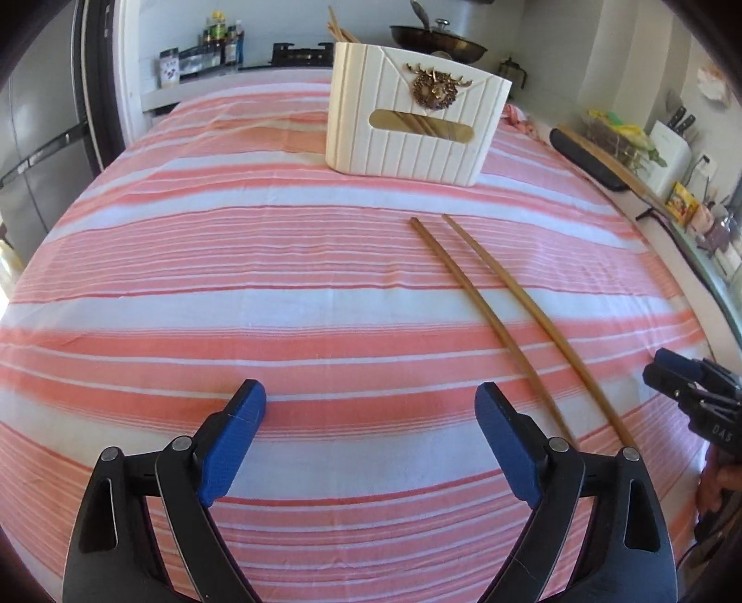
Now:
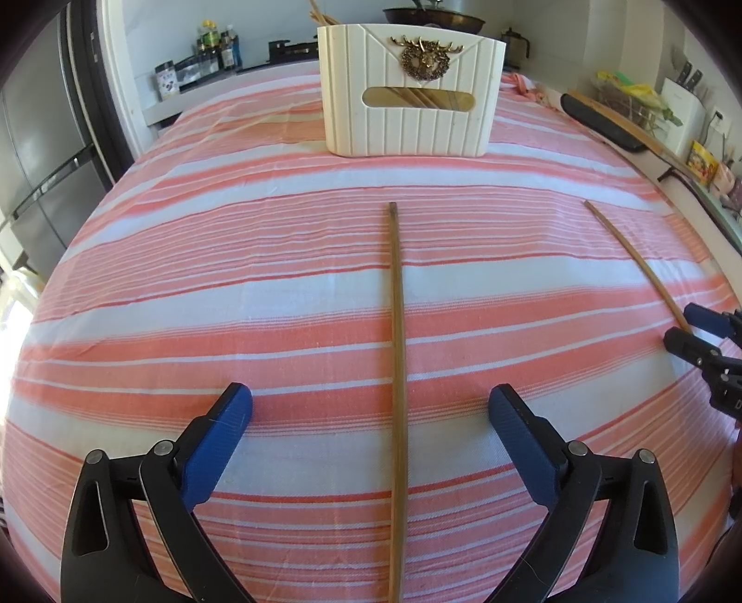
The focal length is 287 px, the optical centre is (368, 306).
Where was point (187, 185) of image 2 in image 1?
[183, 181]
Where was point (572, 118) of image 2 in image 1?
[559, 152]
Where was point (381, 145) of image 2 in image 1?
[379, 166]
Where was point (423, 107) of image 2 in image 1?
[424, 134]
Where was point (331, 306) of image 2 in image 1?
[330, 320]
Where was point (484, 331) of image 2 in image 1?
[469, 352]
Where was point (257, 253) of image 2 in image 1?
[257, 261]
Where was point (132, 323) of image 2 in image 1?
[123, 317]
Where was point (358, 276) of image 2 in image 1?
[356, 294]
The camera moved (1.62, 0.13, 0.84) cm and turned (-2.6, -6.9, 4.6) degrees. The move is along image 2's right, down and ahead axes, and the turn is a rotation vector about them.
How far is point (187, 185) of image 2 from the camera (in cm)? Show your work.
Match in image 1: (183, 181)
Lens distortion: too large to triangulate
Depth by eye ~ 21.5 cm
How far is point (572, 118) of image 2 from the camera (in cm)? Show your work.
Match in image 1: (559, 152)
Lens distortion: too large to triangulate
Depth by eye ~ 39.9 cm
